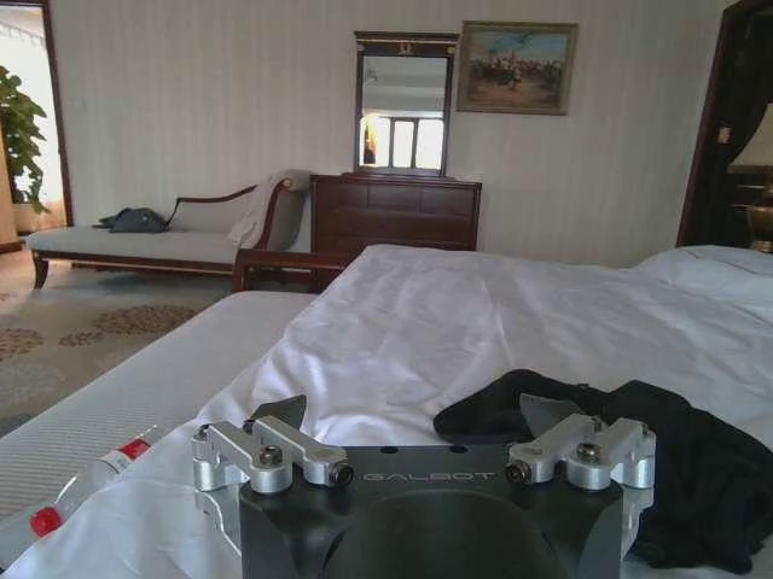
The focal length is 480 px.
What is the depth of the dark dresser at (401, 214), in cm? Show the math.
Real size ~ 112.3 cm
Edges: (312, 214), (477, 214)
Apparent size = 477 - 312 = 165 px
Depth = focal length * real size / apparent size = 480 * 112.3 / 165 = 326.7 cm
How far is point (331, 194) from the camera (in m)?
3.232
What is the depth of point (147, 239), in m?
3.232
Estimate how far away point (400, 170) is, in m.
3.560
